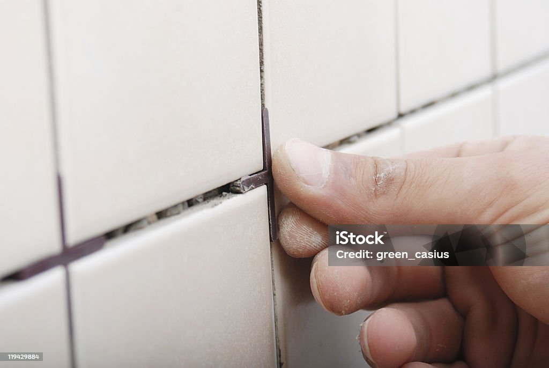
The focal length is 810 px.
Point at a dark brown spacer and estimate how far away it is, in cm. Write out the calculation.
Position in the image: (262, 178)
Opposite edges: (264, 108), (271, 240)
Apparent size = sqrt((271 - 264)**2 + (240 - 108)**2) = 132 px
Physical size ~ 3.6 cm
Depth = focal length * physical size / apparent size = 810 * 3.6 / 132 = 22.1 cm
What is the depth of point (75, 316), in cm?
17.4
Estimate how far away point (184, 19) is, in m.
0.192
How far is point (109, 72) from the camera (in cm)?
17.6
